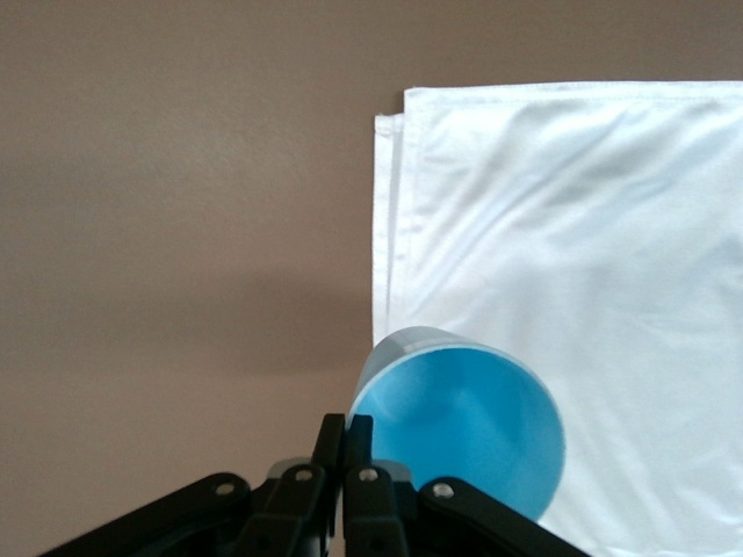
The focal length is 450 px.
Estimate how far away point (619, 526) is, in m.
0.35
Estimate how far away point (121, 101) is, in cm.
28.4
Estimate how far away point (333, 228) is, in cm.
30.0
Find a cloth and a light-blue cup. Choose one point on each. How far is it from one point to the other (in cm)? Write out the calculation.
Cloth: at (558, 221), depth ≈ 29.3 cm
Light-blue cup: at (457, 409), depth ≈ 22.8 cm
Offset in the image plane ≈ 13.0 cm
Depth offset = 29.3 − 22.8 = 6.5 cm
Distance = √(offset in the image plane² + depth offset²) = √(13.0² + 6.5²) = 14.5 cm
